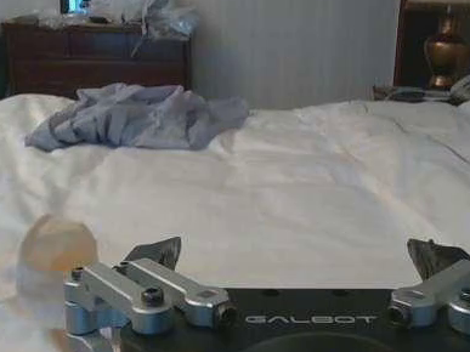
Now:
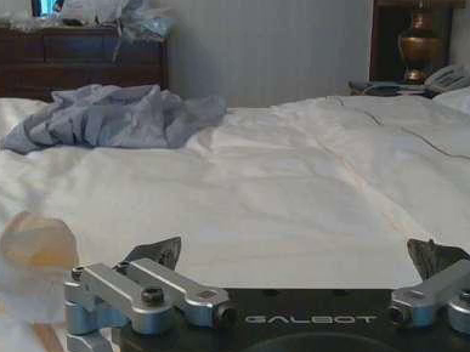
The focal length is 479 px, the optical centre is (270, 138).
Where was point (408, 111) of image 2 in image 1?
[434, 118]
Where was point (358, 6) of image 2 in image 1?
[384, 9]
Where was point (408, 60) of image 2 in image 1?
[434, 65]
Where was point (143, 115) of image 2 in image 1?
[167, 116]
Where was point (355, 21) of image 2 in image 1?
[380, 24]
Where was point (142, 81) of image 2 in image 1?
[166, 81]
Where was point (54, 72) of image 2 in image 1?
[79, 69]
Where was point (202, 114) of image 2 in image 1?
[225, 116]
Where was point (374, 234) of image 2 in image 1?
[398, 247]
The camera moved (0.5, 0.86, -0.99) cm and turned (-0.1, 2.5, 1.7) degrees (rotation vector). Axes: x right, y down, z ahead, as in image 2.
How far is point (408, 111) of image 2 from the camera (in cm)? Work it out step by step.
In image 1: (434, 118)
Lens distortion: small
Without the rotation = (434, 118) rotated by (0.1, -2.5, -1.7) degrees = (410, 113)
Shift in x = 410 − 408 = 2 px, too small to triangulate
Depth by eye ≈ 138.0 cm
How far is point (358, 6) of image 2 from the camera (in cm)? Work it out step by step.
In image 1: (384, 9)
Lens distortion: small
Without the rotation = (384, 9) rotated by (0.1, -2.5, -1.7) degrees = (358, 6)
Shift in x = 358 − 358 = 0 px, too small to triangulate
Depth by eye ≈ 373.0 cm
